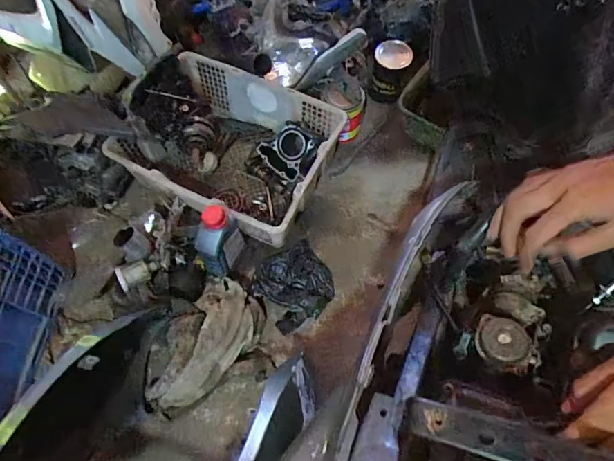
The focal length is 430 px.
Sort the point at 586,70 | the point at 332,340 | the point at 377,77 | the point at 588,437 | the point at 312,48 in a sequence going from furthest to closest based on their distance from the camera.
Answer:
the point at 377,77
the point at 312,48
the point at 332,340
the point at 586,70
the point at 588,437

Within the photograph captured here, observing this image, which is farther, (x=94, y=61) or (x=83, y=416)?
(x=94, y=61)

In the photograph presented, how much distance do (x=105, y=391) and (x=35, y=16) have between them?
819mm

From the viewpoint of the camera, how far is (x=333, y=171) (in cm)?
114.8

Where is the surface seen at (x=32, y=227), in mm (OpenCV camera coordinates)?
(-603, -7, 946)

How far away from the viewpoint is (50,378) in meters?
0.619

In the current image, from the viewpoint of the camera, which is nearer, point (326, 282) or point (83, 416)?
point (83, 416)

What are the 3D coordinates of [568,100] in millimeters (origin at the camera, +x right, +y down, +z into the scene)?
(481, -240, 791)

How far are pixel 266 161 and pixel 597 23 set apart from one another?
0.717 m

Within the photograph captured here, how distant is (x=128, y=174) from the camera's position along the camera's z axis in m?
1.050

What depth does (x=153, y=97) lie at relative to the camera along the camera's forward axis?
1033 millimetres

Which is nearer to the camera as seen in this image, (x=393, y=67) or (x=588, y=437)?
(x=588, y=437)

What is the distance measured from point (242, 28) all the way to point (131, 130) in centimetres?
47.4

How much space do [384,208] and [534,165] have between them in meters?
0.344

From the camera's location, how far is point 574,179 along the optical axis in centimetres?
39.5

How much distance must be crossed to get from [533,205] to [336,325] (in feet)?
2.001

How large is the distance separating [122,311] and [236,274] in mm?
276

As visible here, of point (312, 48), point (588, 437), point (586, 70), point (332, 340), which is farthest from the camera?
point (312, 48)

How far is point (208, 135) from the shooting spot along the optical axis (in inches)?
44.59

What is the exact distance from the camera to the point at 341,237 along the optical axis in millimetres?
1058

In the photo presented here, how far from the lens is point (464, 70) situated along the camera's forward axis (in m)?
0.846

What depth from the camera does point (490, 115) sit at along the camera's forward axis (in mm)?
894

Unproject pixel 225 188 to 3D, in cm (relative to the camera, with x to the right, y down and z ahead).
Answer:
(-21.8, -11.1, 114.3)
